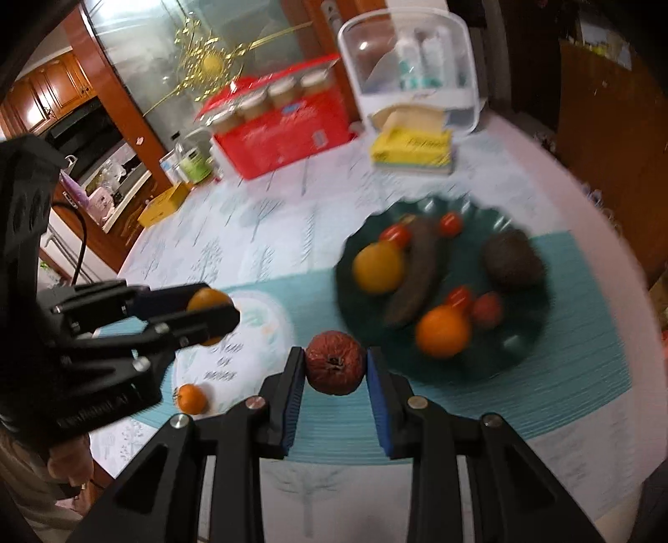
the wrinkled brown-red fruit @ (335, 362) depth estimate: 10.8cm
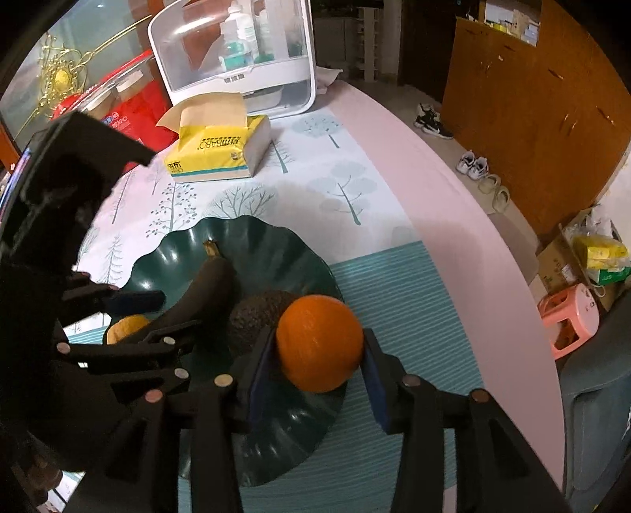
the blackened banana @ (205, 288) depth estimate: 16.3cm
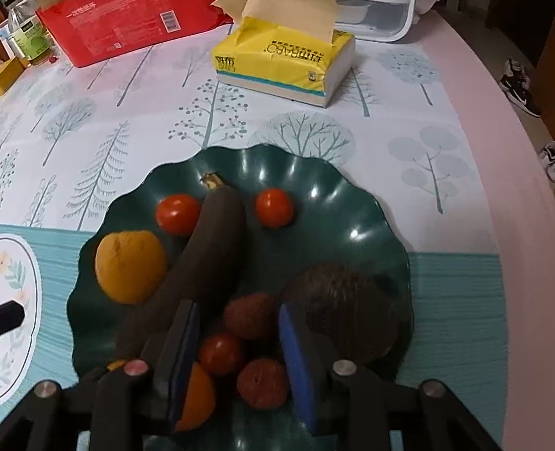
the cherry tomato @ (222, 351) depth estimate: 16.6cm
